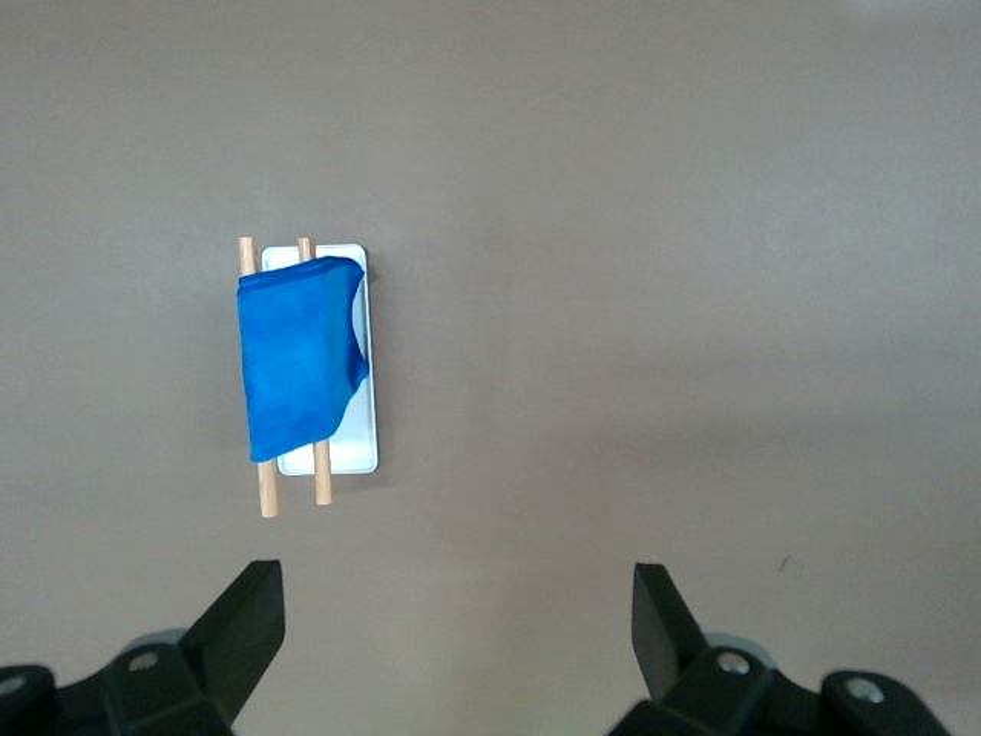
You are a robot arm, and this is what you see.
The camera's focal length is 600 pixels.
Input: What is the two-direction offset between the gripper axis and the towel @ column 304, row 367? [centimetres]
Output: left 15.6 cm and up 3.8 cm
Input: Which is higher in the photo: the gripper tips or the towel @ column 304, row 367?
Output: the towel @ column 304, row 367
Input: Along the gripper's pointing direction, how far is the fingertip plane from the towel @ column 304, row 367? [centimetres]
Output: 35.4 cm
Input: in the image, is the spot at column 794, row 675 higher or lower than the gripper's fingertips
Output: lower
